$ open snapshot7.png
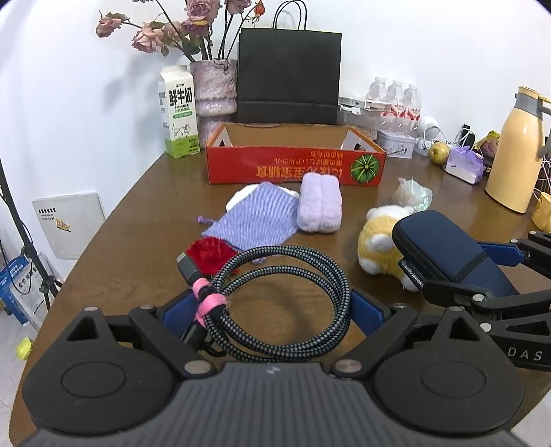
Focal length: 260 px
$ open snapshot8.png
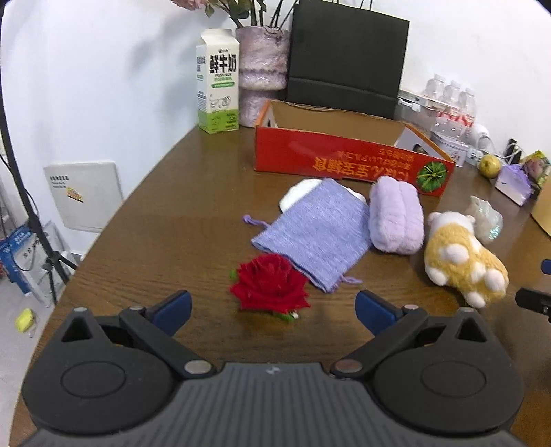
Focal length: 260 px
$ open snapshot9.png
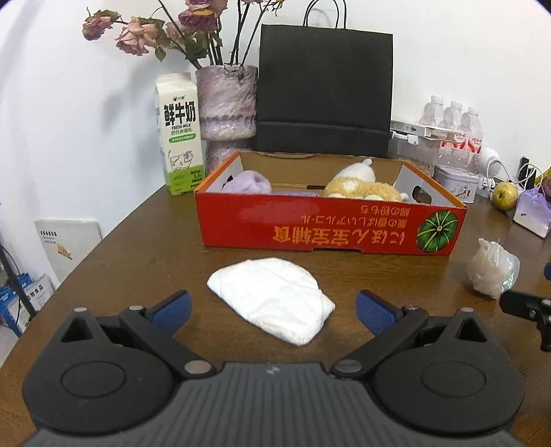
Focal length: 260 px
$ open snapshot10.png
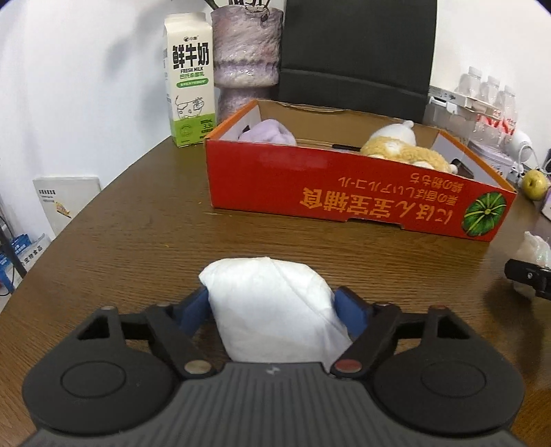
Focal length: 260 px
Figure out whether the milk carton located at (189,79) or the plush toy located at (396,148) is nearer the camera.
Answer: Looks like the plush toy.
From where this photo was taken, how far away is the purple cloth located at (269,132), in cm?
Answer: About 25.1 cm.
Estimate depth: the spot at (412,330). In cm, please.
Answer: That's 8.5 cm.
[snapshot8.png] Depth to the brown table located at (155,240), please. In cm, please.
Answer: The depth is 24.7 cm.
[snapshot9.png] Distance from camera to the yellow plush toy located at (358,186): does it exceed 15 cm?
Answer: Yep.
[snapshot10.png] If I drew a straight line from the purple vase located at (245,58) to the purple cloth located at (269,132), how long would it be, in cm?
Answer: Roughly 19.1 cm.
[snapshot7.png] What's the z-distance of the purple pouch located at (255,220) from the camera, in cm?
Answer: Close to 33.9 cm.
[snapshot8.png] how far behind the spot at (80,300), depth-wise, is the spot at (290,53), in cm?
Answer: by 28.0 cm
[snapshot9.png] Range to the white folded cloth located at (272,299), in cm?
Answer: 21.3 cm, roughly.
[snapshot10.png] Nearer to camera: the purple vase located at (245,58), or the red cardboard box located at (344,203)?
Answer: The red cardboard box is in front.
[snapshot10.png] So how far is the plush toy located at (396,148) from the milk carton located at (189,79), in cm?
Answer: About 31.2 cm, straight-line.
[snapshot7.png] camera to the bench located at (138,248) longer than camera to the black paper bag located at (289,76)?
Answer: Nope.
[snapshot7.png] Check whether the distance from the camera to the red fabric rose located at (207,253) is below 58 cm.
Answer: Yep.
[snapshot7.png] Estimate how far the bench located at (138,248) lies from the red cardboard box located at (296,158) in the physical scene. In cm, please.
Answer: It's about 29.0 cm.
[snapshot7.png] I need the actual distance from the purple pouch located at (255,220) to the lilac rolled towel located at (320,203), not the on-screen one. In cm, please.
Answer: About 8.9 cm apart.
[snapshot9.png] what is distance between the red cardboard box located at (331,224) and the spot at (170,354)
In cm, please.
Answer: ~23.3 cm
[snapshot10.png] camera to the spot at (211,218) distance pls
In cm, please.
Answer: Maybe 23.7 cm.
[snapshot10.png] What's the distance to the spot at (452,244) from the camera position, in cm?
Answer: Roughly 21.9 cm.
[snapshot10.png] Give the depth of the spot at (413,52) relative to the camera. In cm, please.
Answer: Its depth is about 29.6 cm.
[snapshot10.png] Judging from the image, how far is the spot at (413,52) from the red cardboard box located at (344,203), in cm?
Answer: Approximately 31.7 cm.
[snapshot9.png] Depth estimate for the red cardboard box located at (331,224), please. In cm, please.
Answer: That's 27.3 cm.
